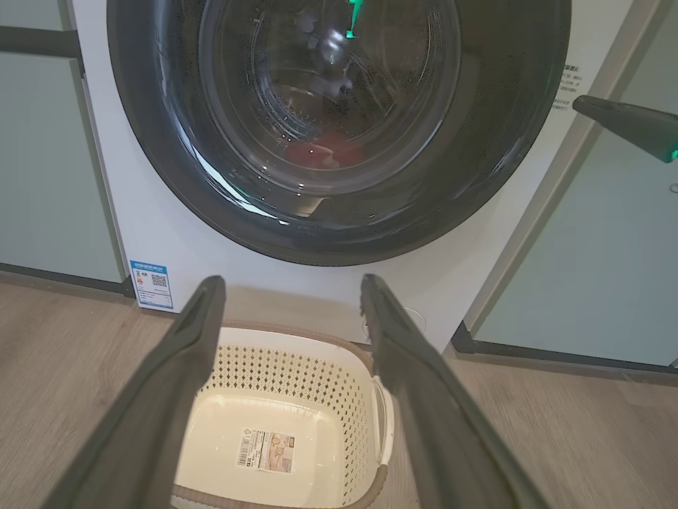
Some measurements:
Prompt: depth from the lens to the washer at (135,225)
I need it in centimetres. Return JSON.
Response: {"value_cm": 52.9}

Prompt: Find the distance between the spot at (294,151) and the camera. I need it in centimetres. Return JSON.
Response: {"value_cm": 46.8}

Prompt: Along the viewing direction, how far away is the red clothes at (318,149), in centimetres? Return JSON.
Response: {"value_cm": 46.1}

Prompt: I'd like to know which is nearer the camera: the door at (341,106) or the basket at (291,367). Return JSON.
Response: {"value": "door"}

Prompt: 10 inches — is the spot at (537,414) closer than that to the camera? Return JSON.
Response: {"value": false}

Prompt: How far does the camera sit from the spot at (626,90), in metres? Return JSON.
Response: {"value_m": 0.403}

